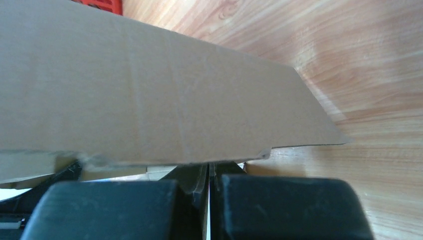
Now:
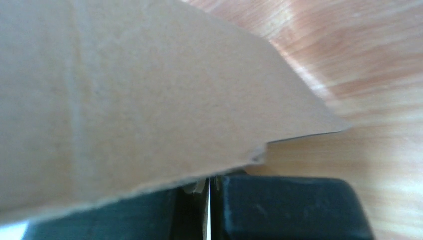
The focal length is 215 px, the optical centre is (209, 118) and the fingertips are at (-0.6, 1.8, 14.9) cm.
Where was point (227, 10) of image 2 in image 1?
[264, 43]
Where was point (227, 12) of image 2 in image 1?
[264, 45]
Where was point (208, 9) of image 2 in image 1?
[249, 42]
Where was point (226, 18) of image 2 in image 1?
[263, 50]
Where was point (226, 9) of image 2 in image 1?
[263, 43]
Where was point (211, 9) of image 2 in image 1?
[252, 42]
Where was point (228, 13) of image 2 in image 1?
[265, 46]
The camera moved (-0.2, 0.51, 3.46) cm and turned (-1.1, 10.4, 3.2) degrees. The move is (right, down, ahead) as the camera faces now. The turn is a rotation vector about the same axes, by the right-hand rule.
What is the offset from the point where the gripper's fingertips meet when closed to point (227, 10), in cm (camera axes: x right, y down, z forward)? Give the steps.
Same point in image 1: (264, 43)
Lens distortion: small
Corrected for the turn = (264, 43) rotated by (1.1, -10.4, -3.2) degrees = (220, 39)
Shift in y = 39 - 10 = 29 px
Pixels from centre = 39 - 118 = -79 px
Depth = (focal length · move down - pixels from centre · move ahead) / shift = (215 · 0.51 - (-79) · 3.46) / 29 = (109.65 - (-273.34)) / 29 = 382.99 / 29 = 13.2 cm
Right of the camera = (x - centre x) · depth / focal length = (227 - 209) · 13.2 / 215 = 1.1 cm
Down from the camera = (y - centre y) · depth / focal length = (10 - 118) · 13.2 / 215 = -6.6 cm
Offset = (right, down, depth) - fingertips = (1.1, -6.6, 13.2) - (-0.6, 1.8, 14.9) = (1.7, -8.4, -1.7) cm
Between the fingers? no
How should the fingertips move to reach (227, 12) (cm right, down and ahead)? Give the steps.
Same point in image 1: (264, 45)
Lens distortion: small
Corrected for the turn = (264, 45) rotated by (1.1, -10.4, -3.2) degrees = (220, 41)
Shift in y = 41 - 12 = 29 px
Pixels from centre = 41 - 118 = -77 px
Depth = (focal length · move down - pixels from centre · move ahead) / shift = (215 · 0.51 - (-77) · 3.46) / 29 = (109.65 - (-266.42)) / 29 = 376.07 / 29 = 13.0 cm
Right of the camera = (x - centre x) · depth / focal length = (227 - 209) · 13.0 / 215 = 1.1 cm
Down from the camera = (y - centre y) · depth / focal length = (12 - 118) · 13.0 / 215 = -6.4 cm
Offset = (right, down, depth) - fingertips = (1.1, -6.4, 13.0) - (-0.6, 1.8, 14.9) = (1.7, -8.2, -1.9) cm
Between the fingers? no
